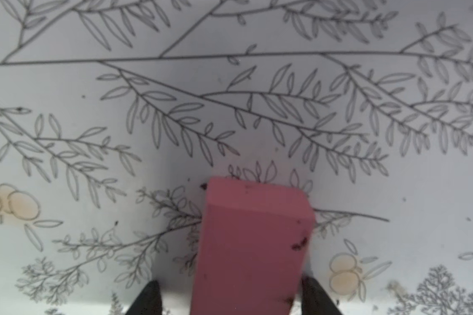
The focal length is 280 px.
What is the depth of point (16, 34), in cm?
7.2
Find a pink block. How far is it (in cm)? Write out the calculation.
Pixel: (260, 219)
Endpoints: (194, 279), (295, 294)
Apparent size = √((295 - 194)² + (294 - 279)²) = 102 px
True size ≈ 2.9 cm
Depth = focal length × true size / apparent size = 280 × 2.9 / 102 = 8.0 cm
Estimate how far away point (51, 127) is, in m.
0.079
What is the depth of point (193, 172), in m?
0.085
